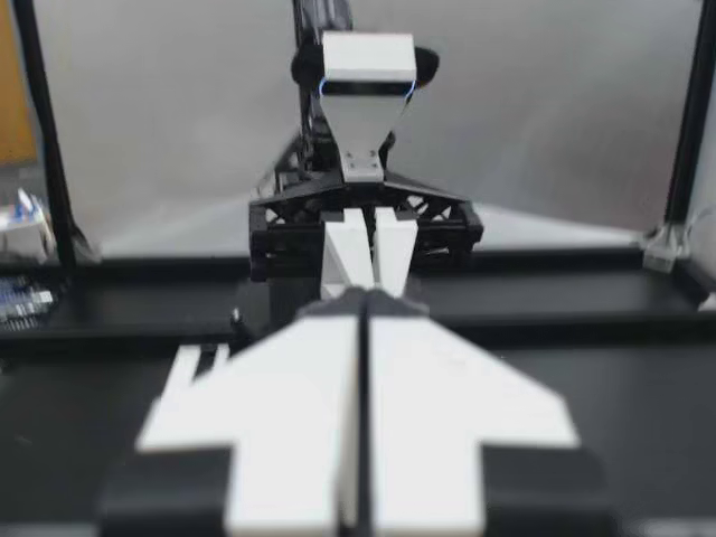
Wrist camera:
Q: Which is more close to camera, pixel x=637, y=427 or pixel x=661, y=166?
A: The closer one is pixel x=637, y=427.
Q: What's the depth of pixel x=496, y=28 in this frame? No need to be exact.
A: Around 837 millimeters.
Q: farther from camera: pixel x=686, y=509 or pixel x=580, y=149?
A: The farther one is pixel x=580, y=149.
